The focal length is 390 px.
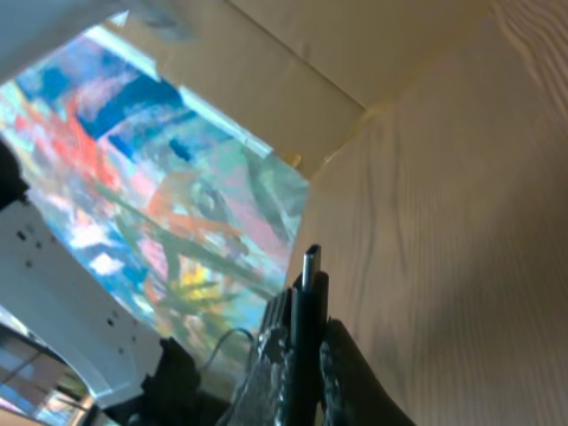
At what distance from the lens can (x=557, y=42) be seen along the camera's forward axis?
37.8 centimetres

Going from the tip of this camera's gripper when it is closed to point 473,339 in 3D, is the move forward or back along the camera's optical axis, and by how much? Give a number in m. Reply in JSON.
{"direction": "forward", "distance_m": 0.178}

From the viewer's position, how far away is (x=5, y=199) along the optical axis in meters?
0.305

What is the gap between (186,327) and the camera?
1455 millimetres

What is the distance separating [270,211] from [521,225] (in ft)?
2.378

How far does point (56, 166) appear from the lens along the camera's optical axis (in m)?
1.048

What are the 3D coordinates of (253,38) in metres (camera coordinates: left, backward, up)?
(0.054, -0.695, 0.317)

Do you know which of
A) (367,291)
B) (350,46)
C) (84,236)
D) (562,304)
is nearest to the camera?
(562,304)

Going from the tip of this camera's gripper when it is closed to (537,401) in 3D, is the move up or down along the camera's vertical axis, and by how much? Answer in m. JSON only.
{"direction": "down", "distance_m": 0.074}

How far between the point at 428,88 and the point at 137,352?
0.531 meters

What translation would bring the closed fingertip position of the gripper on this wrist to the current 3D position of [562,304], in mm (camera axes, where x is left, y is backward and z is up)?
(-171, -137, -23)

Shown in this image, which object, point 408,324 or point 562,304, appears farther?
point 408,324

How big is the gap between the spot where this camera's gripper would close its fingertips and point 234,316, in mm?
1285

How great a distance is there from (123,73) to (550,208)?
2.676 feet

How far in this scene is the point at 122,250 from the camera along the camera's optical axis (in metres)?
1.232

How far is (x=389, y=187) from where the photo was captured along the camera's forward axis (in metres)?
0.514

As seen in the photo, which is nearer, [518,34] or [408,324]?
[408,324]

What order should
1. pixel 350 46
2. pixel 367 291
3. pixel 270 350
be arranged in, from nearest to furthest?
1. pixel 270 350
2. pixel 367 291
3. pixel 350 46

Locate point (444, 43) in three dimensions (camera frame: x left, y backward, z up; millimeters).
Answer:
(-268, -628, 283)

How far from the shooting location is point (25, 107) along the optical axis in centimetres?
93.7

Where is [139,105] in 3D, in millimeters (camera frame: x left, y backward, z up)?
(323, -863, 239)

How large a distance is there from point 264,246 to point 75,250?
2.213 ft

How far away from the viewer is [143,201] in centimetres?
106.5

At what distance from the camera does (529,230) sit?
284mm

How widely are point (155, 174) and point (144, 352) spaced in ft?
2.259

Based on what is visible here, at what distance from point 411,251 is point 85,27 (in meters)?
0.336

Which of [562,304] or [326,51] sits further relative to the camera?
[326,51]
